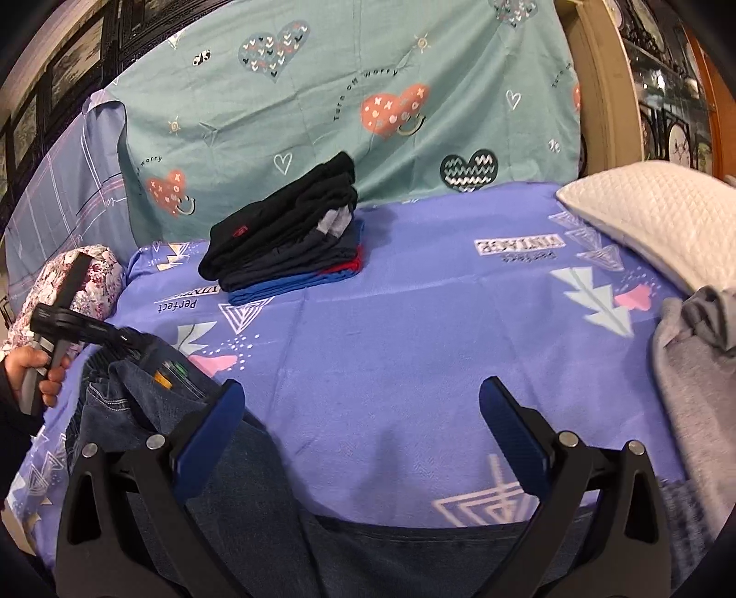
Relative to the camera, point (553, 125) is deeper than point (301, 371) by 20 centimetres.
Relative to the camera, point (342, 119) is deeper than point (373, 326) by 17 centimetres.
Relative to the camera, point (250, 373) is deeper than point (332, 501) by 14 centimetres.
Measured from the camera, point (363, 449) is 21 centimetres away.
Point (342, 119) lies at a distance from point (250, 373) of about 52 centimetres.
